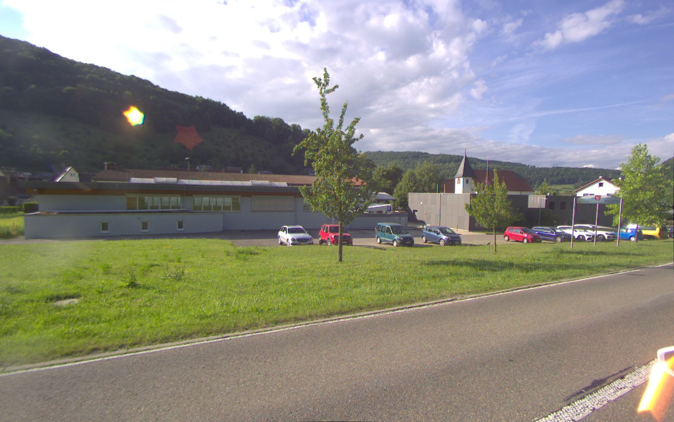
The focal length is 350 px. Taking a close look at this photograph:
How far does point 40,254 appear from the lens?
49.0 feet

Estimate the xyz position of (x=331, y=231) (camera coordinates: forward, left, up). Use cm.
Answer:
(2587, 62, -133)

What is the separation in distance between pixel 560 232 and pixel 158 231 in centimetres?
4035

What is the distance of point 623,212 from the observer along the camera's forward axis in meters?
29.1

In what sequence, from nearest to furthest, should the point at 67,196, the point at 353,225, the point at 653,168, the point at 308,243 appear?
the point at 308,243, the point at 653,168, the point at 67,196, the point at 353,225

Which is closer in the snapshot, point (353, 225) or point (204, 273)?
point (204, 273)

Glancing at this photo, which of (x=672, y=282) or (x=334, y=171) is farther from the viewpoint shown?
(x=334, y=171)

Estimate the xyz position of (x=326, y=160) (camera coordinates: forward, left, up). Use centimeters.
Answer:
(1220, 45, 179)

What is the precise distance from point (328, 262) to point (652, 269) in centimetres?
956

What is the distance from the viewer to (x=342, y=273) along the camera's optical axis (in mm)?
9510

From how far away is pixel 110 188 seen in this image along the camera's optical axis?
110 feet

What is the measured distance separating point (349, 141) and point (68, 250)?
14440mm

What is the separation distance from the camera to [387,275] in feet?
30.2

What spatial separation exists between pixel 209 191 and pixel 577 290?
35.5 metres

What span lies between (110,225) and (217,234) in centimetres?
977

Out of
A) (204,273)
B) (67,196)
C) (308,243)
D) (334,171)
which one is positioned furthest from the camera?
(67,196)

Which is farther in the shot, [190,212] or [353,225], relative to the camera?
[353,225]

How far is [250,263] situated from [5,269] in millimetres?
7052

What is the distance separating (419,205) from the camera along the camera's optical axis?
5740 centimetres

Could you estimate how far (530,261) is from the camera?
13111 millimetres

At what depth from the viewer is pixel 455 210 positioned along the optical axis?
49.2 metres

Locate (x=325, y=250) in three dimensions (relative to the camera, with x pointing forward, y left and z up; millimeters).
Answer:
(17799, 695, -1812)

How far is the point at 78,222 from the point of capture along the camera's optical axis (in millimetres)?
30467
